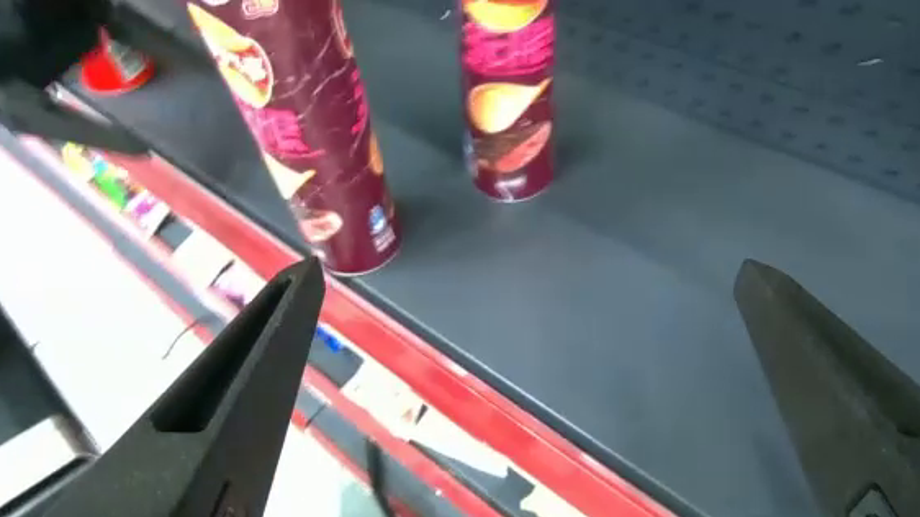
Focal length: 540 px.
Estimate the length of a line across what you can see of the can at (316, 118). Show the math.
Physical size ~ 5.7 cm
Edge pixels: (260, 147), (364, 94)
Size in the image = sqrt((364 - 260)**2 + (147 - 94)**2) = 117 px
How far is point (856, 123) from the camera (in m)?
0.38
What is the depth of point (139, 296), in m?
1.47
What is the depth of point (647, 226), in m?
0.38
